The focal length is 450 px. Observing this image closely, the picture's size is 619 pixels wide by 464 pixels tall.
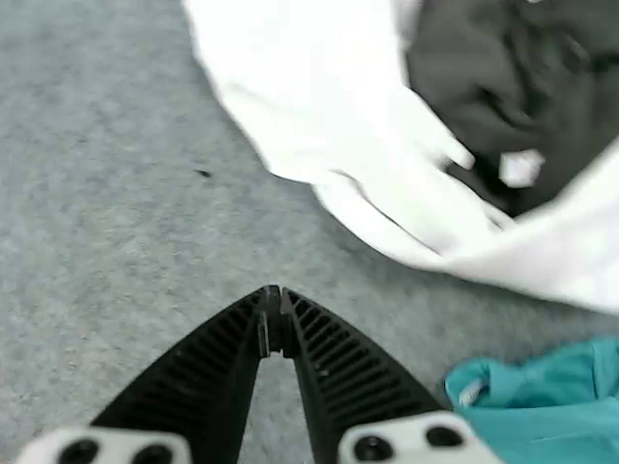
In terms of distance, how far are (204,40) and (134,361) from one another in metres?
0.181

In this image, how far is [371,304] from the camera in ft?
0.855

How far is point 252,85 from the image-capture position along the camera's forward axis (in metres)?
0.204

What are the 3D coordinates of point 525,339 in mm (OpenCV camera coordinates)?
(128, 64, 271)

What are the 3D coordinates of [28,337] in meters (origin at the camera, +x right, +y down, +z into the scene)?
(-0.160, 0.060, 0.251)

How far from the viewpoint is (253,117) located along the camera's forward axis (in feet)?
0.696

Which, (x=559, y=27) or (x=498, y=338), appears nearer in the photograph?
(x=559, y=27)

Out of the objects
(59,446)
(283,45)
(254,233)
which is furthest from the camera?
(254,233)

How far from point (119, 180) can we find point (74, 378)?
12.2 centimetres

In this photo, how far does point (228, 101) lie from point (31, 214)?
4.83 inches

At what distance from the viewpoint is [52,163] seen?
228 mm

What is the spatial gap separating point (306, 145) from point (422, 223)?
0.066 metres

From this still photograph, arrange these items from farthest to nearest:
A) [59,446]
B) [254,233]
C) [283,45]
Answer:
1. [254,233]
2. [283,45]
3. [59,446]

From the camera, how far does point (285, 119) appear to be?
20.9cm

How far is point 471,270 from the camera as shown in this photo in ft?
0.690

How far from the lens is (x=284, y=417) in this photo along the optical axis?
0.276 metres

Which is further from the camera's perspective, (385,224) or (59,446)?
(385,224)

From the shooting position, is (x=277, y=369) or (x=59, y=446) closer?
(x=59, y=446)

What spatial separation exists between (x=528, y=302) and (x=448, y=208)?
107mm

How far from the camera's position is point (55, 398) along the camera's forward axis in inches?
10.32

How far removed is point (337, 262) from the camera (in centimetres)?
25.2

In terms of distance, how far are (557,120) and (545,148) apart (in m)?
0.015

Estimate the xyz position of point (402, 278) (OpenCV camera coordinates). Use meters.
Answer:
(0.053, 0.026, 0.257)
